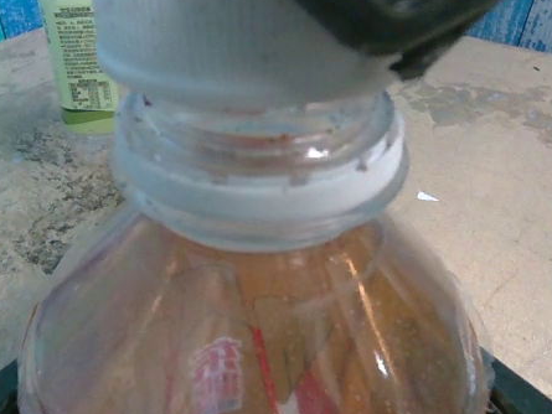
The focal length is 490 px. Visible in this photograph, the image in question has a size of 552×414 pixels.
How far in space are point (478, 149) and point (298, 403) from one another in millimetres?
355

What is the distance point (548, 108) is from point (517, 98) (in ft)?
0.089

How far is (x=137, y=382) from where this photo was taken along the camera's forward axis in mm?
61

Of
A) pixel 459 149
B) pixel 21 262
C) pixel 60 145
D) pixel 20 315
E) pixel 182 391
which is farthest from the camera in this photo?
pixel 459 149

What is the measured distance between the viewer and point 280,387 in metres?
0.062

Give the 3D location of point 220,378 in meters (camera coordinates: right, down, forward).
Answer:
(-0.007, 0.021, 0.061)

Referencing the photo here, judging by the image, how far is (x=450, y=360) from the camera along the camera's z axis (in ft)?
0.235

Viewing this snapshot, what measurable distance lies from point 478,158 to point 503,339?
165mm

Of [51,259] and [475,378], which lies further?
[51,259]

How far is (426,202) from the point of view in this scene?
321mm

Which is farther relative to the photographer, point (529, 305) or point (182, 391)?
point (529, 305)

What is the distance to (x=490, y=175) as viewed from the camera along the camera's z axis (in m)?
0.349

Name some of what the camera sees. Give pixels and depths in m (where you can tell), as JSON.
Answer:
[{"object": "white cap", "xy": [209, 10]}, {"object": "orange bottle", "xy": [246, 369], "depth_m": 0.062}]

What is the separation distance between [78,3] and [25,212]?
5.09 inches

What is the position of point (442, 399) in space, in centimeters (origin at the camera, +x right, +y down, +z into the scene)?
(2.2, 2.6, 6.8)

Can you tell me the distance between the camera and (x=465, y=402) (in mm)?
70

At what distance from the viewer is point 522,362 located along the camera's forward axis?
232mm

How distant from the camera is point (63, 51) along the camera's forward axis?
0.892 ft
